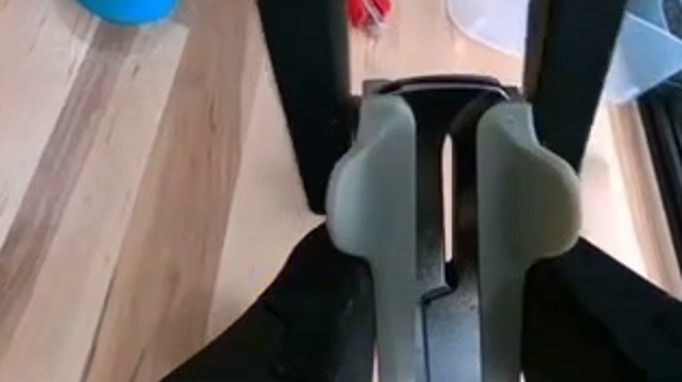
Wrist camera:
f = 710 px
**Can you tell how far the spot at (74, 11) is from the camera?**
That's 36.4 centimeters.

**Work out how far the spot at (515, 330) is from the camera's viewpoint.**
It's roughly 9.5 centimeters from the lens.

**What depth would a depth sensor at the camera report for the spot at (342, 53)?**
Close to 9.5 centimeters.

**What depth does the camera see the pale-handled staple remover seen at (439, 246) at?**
Around 9.7 centimeters.

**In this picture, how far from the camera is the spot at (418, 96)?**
The spot at (418, 96) sits about 9.3 centimeters away.

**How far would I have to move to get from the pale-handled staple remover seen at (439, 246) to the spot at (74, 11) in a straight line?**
Roughly 32.3 centimeters.

